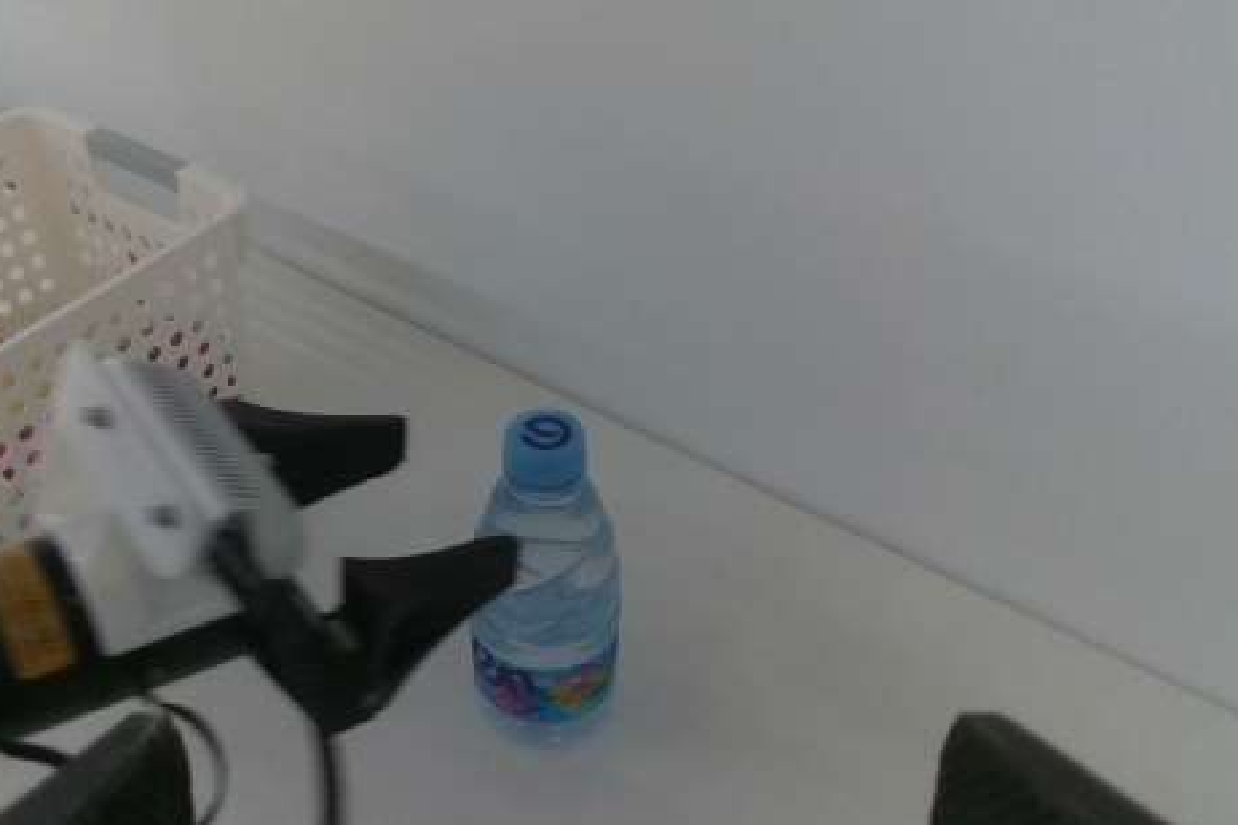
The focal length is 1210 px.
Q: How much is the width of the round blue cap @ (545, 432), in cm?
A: 3.0 centimetres, roughly.
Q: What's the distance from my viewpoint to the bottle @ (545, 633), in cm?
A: Estimated at 49.0 centimetres.
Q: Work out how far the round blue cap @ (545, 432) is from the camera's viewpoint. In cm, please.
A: The camera is 44.9 centimetres from the round blue cap @ (545, 432).
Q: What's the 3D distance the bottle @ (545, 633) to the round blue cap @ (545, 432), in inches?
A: Estimated: 3.5 inches.
